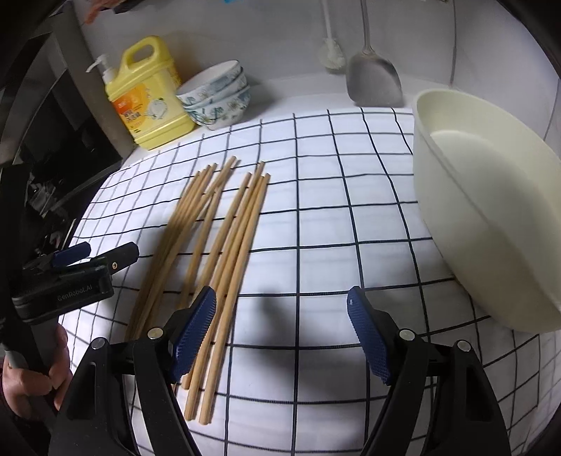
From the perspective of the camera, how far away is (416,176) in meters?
0.165

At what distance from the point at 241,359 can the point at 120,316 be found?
0.460ft

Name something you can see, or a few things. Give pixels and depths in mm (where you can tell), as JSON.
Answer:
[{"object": "black grid", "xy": [333, 218], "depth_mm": 181}, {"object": "cream basin", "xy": [483, 210]}, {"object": "hanging metal spatula", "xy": [371, 77], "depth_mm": 239}, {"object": "yellow detergent jug", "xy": [147, 94], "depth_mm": 254}, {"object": "brush", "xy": [331, 52]}]

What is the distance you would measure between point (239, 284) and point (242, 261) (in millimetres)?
19

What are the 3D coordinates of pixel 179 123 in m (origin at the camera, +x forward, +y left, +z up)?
(0.322, 0.186, 0.212)

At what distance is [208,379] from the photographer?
12.4cm

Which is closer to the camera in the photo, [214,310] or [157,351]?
[157,351]

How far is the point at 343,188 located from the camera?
0.645 feet

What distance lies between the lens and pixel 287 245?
175mm

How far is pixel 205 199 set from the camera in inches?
8.63

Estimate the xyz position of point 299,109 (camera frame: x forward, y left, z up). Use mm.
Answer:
(314, -30, 217)

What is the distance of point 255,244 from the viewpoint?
0.595ft

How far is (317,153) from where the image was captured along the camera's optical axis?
9.12 inches

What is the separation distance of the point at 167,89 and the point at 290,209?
310mm

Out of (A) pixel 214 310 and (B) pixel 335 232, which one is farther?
(B) pixel 335 232

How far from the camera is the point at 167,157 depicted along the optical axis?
0.295m

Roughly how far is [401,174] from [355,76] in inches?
7.46

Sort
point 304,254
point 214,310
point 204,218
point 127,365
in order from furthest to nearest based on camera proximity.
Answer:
point 204,218
point 304,254
point 214,310
point 127,365
